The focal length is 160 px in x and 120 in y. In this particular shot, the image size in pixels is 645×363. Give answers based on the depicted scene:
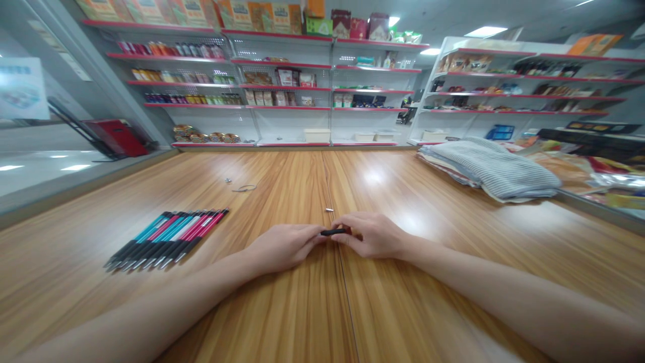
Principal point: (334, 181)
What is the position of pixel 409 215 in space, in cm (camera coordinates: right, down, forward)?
(16.5, 9.8, 34.3)

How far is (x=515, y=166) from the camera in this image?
0.43 metres

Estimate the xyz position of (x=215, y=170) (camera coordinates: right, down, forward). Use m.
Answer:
(-0.397, -0.053, 0.521)

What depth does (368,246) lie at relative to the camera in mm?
225

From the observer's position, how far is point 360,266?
23.9 cm

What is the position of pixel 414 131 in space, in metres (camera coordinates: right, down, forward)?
(1.490, -1.266, 2.933)

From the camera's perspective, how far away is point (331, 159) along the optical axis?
25.09 inches

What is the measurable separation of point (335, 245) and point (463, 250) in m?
0.22

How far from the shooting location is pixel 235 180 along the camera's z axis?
1.528ft

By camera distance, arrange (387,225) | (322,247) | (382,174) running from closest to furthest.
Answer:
(387,225) < (322,247) < (382,174)

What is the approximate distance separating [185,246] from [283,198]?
0.20 meters

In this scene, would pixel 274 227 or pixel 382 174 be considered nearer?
pixel 274 227

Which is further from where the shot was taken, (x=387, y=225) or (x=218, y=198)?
(x=218, y=198)

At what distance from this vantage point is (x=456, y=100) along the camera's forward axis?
249.0 centimetres

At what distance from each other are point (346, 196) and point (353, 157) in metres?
0.33

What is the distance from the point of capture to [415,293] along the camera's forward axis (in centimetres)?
20.8

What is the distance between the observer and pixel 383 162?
2.062 feet

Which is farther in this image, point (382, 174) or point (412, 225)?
point (382, 174)

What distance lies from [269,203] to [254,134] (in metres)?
2.82

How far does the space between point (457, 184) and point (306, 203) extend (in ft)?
1.51

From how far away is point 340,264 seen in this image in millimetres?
241

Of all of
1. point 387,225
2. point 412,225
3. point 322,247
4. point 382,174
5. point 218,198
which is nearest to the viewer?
point 387,225

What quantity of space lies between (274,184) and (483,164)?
23.41 inches
